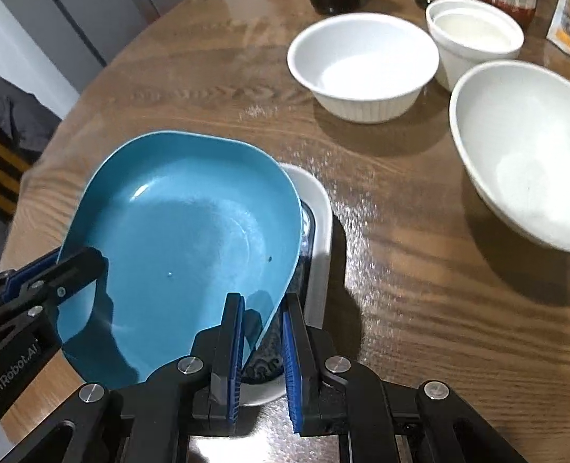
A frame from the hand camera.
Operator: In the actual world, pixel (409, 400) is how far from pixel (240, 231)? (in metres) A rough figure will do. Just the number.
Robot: 0.10
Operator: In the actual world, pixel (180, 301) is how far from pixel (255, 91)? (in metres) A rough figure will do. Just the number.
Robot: 0.22
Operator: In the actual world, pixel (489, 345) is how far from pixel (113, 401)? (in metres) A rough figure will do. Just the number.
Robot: 0.19
